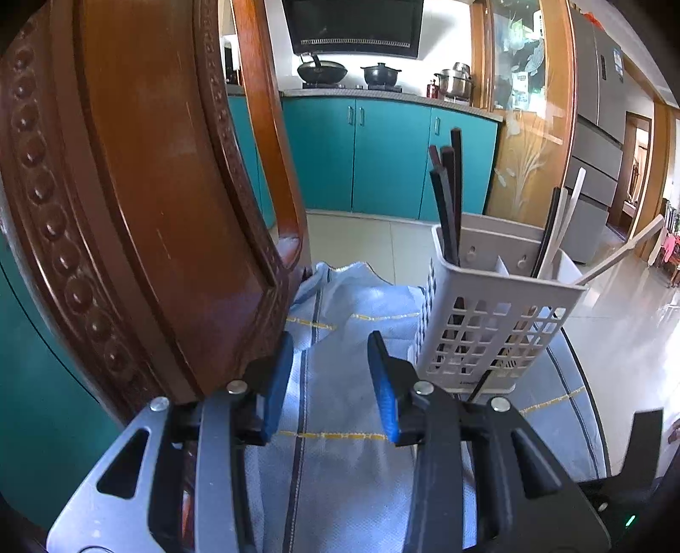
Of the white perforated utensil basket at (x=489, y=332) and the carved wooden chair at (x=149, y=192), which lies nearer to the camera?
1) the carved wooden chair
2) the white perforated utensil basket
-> 1
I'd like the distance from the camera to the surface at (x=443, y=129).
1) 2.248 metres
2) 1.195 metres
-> 2
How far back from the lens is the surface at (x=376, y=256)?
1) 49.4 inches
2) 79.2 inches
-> 1
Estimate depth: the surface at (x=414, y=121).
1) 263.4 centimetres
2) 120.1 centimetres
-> 2
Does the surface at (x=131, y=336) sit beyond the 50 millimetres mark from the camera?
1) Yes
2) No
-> 1
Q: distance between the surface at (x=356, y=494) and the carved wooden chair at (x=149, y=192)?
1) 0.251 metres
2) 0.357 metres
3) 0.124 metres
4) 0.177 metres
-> 1
